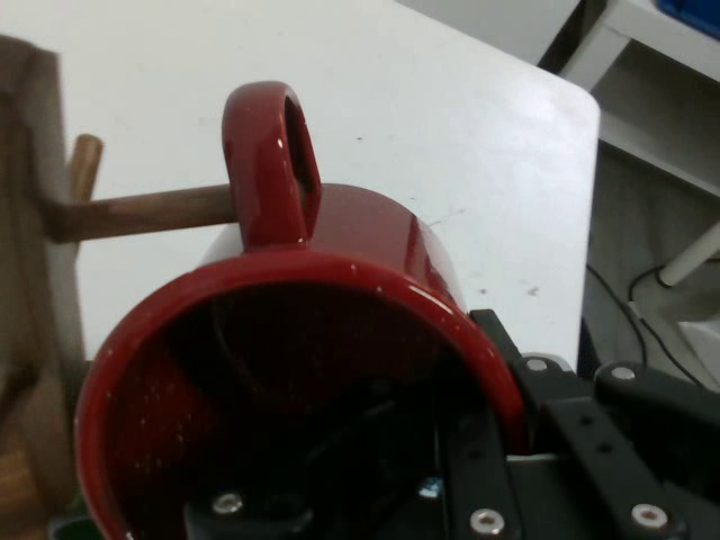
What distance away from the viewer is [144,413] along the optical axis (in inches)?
6.29

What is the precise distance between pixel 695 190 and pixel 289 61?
117.1 cm

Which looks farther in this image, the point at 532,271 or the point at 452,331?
the point at 532,271

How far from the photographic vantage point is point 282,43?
0.601m

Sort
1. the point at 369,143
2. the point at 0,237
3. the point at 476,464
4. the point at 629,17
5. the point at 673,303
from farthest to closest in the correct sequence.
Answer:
the point at 673,303
the point at 629,17
the point at 369,143
the point at 0,237
the point at 476,464

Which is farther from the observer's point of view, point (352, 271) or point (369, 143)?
point (369, 143)

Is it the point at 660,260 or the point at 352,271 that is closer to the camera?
the point at 352,271

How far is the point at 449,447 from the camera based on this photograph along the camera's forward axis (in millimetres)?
116

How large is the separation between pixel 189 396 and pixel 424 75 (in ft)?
1.706

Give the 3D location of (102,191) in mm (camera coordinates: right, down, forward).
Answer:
(-177, -53, 472)

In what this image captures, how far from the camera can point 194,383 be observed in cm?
18.2

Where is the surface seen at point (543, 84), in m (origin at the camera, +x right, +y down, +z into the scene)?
(0.185, -0.186, 0.692)

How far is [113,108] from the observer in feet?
1.670

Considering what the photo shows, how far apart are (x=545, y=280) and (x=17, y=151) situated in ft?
1.536

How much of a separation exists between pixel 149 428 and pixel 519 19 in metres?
1.063

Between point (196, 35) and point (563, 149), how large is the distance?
1.143ft

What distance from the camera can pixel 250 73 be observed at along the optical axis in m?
0.571

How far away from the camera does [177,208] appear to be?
0.564ft

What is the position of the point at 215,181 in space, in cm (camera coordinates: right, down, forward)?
(-10.8, -6.5, 50.6)

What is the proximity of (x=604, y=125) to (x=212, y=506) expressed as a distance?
4.147ft

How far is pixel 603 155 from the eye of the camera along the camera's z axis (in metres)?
1.422

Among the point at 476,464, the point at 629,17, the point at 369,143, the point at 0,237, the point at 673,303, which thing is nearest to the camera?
the point at 476,464

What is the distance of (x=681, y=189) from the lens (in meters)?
1.447
